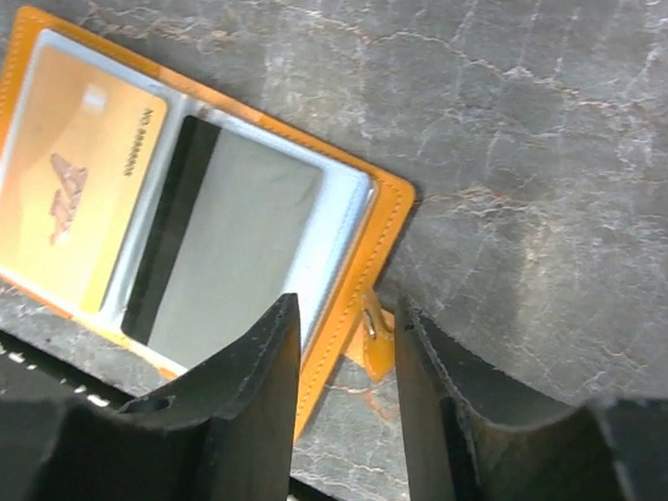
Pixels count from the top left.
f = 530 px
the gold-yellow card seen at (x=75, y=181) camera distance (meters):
0.194
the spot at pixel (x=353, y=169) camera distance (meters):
0.174
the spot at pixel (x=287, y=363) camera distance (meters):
0.122
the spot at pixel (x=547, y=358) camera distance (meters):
0.170
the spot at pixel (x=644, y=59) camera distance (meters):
0.152
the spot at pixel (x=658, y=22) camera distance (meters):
0.150
